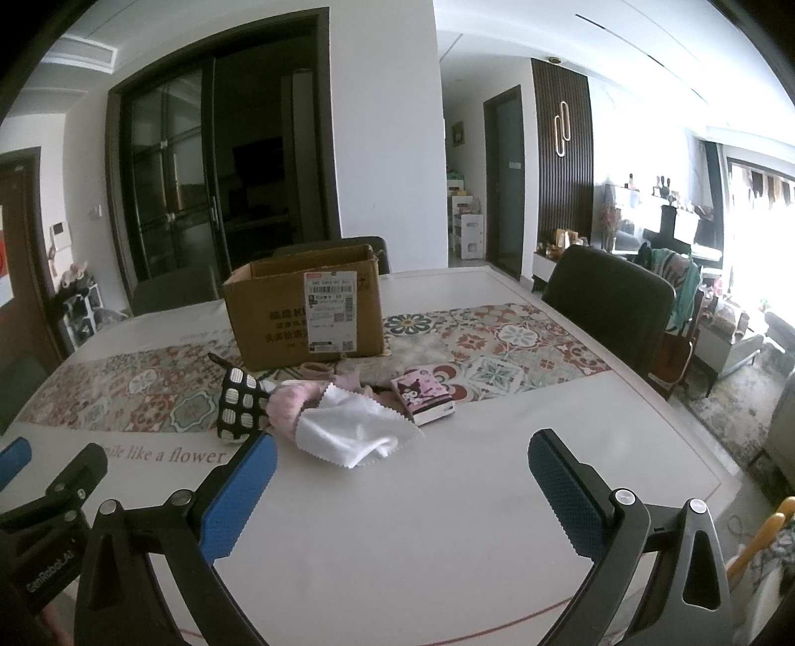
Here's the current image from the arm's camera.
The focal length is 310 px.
* **object width the white cloth seen at (349, 429):** 10.3 centimeters
* **front-most of the white cloth seen at (349, 429), the cardboard box seen at (313, 306):** the white cloth
